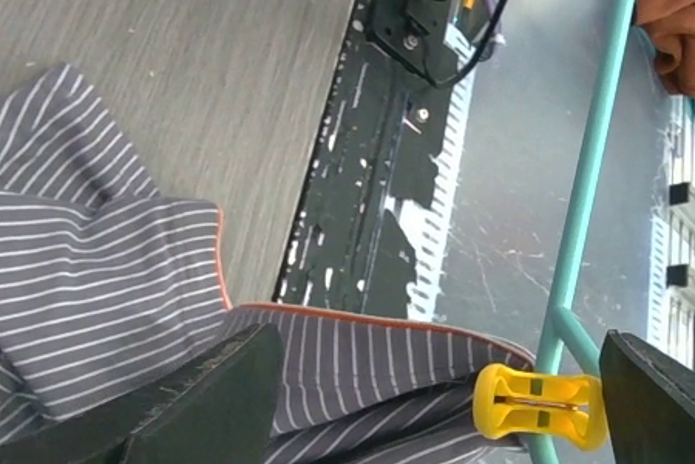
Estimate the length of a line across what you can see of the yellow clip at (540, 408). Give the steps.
Actual span ≈ 1.4 cm
Opposite edges: (538, 433), (545, 374)
Span in pixels = √((545 - 538)² + (433 - 374)²) = 59 px
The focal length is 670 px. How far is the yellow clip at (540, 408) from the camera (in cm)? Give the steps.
Depth = focal length × actual span / span in pixels = 670 × 1.4 / 59 = 15.9 cm
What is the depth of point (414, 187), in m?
0.50
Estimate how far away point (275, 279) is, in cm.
39.8
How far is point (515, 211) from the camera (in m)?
0.59
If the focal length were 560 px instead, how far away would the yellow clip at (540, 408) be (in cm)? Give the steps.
Depth = focal length × actual span / span in pixels = 560 × 1.4 / 59 = 13.3 cm
